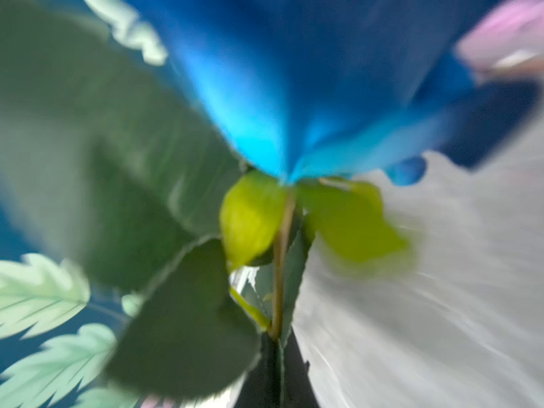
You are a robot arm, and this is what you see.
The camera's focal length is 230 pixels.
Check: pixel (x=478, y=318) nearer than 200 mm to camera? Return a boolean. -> True
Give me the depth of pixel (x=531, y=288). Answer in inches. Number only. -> 3.5
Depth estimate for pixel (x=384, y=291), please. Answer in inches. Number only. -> 4.6
